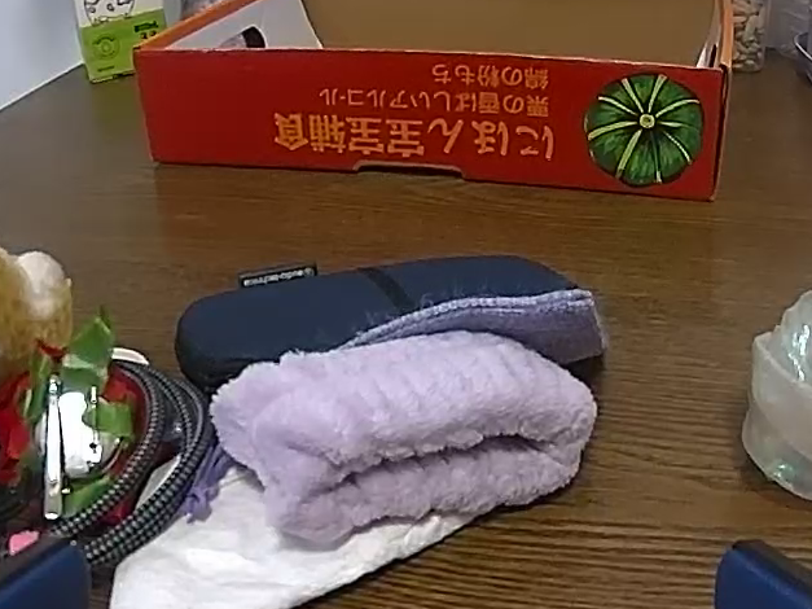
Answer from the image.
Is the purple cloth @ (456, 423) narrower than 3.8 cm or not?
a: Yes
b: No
b
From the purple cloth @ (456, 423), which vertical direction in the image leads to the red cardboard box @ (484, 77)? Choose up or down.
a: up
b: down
a
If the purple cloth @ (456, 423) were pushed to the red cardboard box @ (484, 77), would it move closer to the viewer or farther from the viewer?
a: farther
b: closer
a
